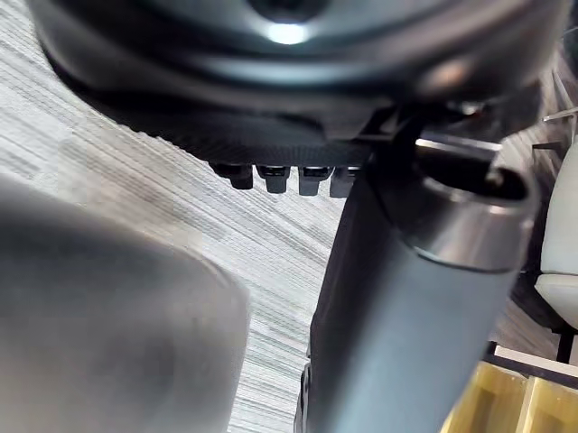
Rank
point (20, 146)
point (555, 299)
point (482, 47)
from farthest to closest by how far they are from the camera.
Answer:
point (555, 299) → point (20, 146) → point (482, 47)

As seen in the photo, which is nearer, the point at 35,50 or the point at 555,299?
the point at 35,50

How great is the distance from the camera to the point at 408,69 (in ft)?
0.125

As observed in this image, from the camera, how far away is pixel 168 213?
0.526 meters

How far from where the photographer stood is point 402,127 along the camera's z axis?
47 mm

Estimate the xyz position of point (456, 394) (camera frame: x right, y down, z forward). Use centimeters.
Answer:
(2.7, 2.8, 4.6)

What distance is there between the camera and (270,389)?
62.9 centimetres

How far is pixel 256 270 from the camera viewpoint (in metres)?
0.619

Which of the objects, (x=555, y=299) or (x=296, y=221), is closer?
(x=296, y=221)

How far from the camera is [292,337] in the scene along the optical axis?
664 mm

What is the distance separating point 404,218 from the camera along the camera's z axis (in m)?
0.041

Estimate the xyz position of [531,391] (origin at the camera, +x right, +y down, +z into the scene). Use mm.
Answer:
(544, 380, 623)

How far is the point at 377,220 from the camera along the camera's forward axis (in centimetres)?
4.4

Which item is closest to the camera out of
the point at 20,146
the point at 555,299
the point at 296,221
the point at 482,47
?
the point at 482,47

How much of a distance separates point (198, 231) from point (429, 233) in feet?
1.845

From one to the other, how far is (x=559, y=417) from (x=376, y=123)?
0.918m

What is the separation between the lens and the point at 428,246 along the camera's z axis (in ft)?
0.130

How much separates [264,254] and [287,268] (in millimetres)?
72

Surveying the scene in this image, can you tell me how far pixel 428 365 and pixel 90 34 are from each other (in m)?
0.074

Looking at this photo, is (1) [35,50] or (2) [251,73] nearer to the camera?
(2) [251,73]

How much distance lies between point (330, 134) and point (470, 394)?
992 mm

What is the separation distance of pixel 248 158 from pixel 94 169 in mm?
548

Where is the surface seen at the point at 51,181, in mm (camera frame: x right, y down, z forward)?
(-413, -82, 443)
